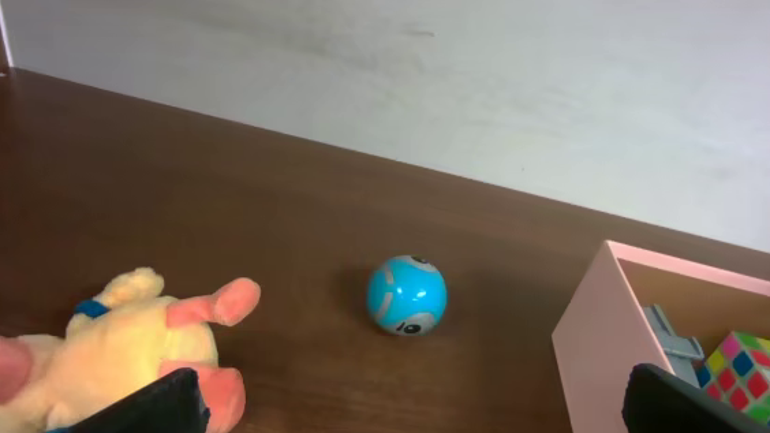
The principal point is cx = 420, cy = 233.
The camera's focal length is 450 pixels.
(1) Taking the point where the gripper's fingers meet when closed as the origin, give the x, y, z location of the plush in centimetres along the camera axes, x forward, y left, z up.
Solution: 10.8, 16.8, -3.3
(2) Quick one: the blue ball relative to the gripper fingertips, in centimetres, axes x forward, y left, z up?
Solution: 21.5, 0.8, -1.3
